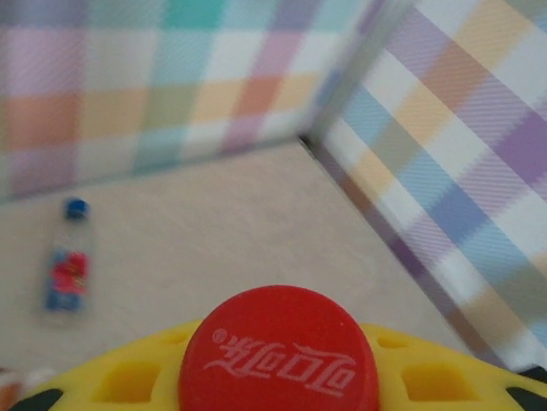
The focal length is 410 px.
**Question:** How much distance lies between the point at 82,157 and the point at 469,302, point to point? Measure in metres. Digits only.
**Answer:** 0.716

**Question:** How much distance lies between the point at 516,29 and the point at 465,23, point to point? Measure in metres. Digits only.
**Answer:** 0.079

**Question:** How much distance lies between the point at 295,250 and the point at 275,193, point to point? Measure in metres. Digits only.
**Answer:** 0.123

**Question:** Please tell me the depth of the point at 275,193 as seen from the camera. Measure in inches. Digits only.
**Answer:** 30.4

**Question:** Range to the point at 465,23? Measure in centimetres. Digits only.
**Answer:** 65.0

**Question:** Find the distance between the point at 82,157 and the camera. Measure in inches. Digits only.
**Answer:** 23.6

